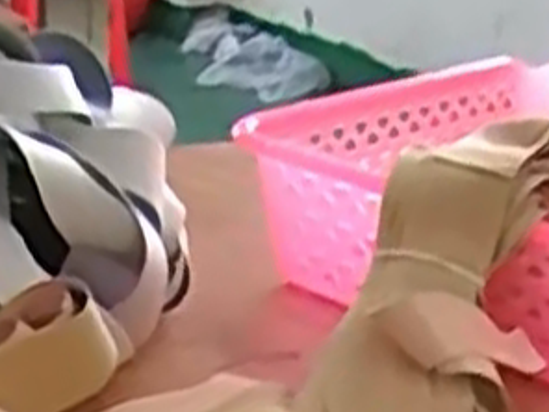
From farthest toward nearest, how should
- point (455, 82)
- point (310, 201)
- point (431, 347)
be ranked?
point (455, 82) > point (310, 201) > point (431, 347)

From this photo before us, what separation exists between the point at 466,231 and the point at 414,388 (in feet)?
0.350

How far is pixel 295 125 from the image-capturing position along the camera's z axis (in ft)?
3.203

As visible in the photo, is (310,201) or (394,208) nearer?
(394,208)

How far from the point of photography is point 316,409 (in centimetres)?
74.1

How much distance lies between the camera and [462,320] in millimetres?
745

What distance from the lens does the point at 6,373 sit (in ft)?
2.268

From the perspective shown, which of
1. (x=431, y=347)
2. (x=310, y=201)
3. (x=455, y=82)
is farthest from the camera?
(x=455, y=82)

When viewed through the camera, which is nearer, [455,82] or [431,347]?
[431,347]

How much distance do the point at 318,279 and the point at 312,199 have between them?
0.057 meters

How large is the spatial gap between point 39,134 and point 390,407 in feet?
0.823

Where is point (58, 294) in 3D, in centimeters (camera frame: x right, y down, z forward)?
(-11.5, 4.7, 73.1)

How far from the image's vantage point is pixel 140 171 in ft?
2.711

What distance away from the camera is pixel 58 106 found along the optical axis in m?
0.790

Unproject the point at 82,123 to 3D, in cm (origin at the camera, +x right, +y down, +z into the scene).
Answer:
(-11.1, -4.8, 80.3)

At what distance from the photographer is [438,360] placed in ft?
2.374

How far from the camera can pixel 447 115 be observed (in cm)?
110.0

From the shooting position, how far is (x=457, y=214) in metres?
0.777

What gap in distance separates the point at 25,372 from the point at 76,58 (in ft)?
0.774

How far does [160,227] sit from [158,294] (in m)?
0.041

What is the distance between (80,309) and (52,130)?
0.125m

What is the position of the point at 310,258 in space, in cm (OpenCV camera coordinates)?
(2.5, 3.7, 94.1)

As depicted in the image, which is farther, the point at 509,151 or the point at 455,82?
the point at 455,82
